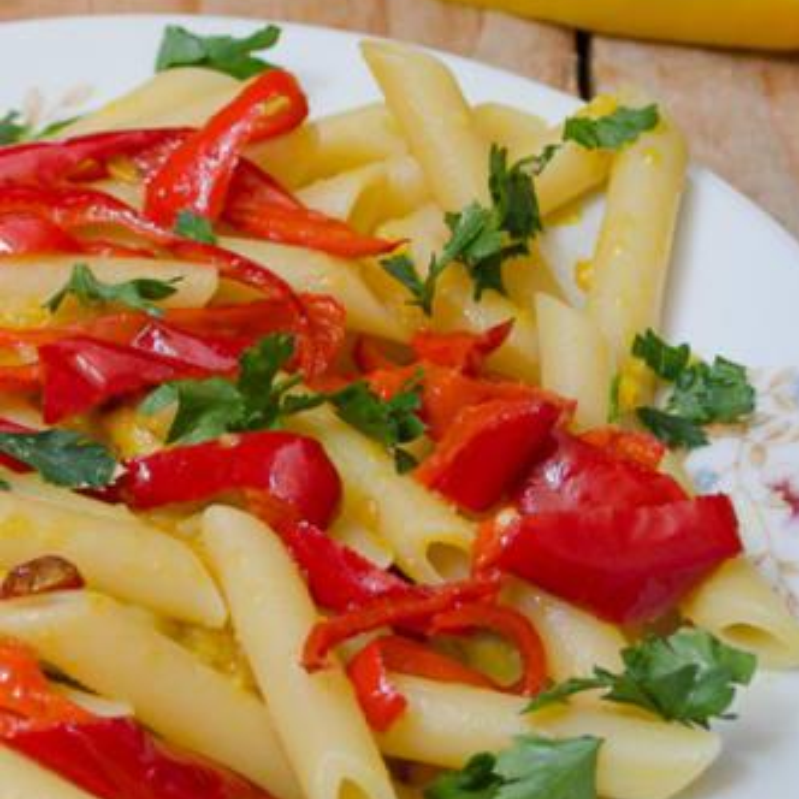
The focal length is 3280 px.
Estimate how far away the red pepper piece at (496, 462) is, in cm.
48.3
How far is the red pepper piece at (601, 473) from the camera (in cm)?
48.3
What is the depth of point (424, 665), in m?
0.46
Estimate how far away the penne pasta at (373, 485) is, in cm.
48.6
